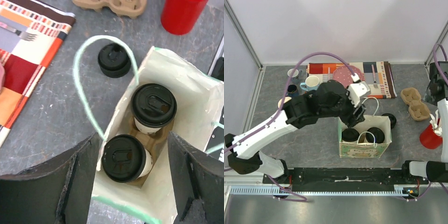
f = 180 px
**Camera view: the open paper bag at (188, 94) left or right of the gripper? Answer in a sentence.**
In the photo, the open paper bag at (188, 94) is found to the right of the gripper.

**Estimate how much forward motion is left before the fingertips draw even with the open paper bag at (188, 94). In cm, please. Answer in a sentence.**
The gripper's remaining advance to be level with the open paper bag at (188, 94) is 15.1 centimetres.

